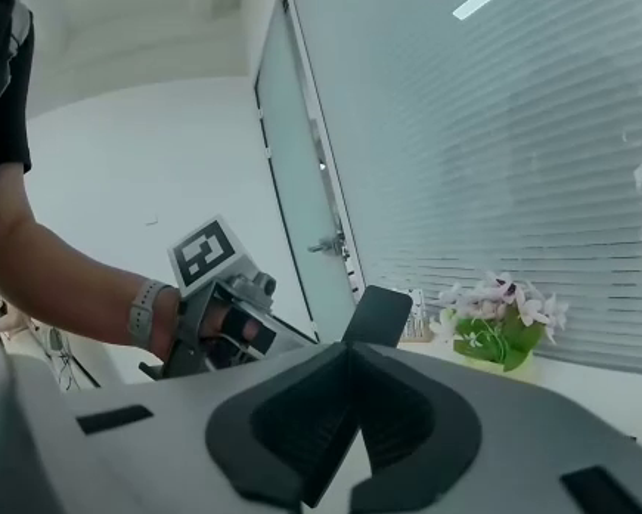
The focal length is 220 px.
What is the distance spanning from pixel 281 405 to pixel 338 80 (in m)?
0.847

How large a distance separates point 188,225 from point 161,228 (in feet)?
0.623

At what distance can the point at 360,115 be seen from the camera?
58.3 cm

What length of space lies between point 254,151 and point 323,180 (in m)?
1.064

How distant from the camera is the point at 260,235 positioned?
1.645m

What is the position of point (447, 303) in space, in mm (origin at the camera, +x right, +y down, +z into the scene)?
(222, 88, 357)

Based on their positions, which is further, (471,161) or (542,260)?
(471,161)

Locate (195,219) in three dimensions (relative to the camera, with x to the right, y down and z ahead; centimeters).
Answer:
(-89.2, -24.7, 148.1)

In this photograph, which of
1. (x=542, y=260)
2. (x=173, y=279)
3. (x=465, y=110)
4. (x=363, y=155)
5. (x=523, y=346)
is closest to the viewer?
(x=523, y=346)

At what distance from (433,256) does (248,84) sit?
1.989 meters

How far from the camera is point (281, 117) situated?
1.132 meters

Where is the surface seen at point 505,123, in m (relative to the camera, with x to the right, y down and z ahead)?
(0.316, -0.225, 0.264)

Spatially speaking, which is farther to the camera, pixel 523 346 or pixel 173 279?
pixel 173 279

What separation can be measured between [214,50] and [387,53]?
1981mm

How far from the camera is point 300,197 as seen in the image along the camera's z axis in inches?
45.74

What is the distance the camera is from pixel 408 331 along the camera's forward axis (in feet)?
1.811

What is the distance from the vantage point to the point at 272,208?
1.664 m

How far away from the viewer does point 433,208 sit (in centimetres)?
47.3

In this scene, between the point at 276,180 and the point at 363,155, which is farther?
the point at 276,180

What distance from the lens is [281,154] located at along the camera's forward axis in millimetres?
1294

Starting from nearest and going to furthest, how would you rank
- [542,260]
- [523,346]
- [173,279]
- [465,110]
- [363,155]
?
[523,346], [542,260], [465,110], [363,155], [173,279]

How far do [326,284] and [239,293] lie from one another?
97.5cm

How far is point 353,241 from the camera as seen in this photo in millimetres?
829
